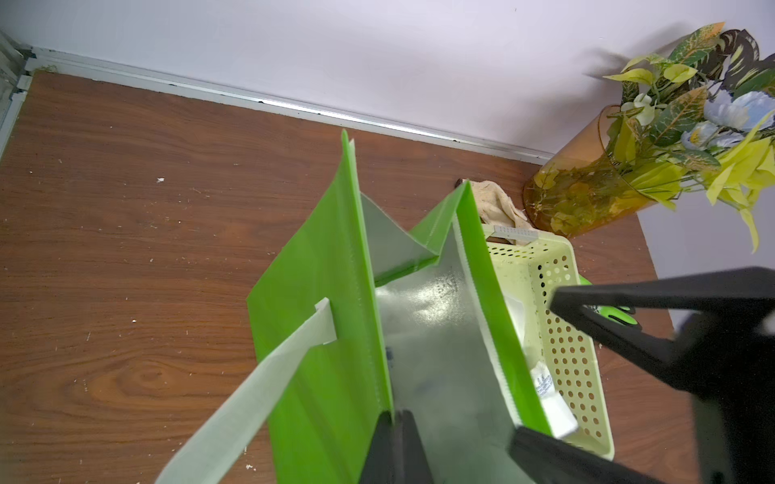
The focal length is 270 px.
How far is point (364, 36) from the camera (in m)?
0.390
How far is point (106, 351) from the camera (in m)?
0.299
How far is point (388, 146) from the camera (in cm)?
50.0
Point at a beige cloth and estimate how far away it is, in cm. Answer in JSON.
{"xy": [499, 205], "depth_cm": 50.5}
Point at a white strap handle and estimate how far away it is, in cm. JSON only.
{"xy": [269, 376], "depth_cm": 11.5}
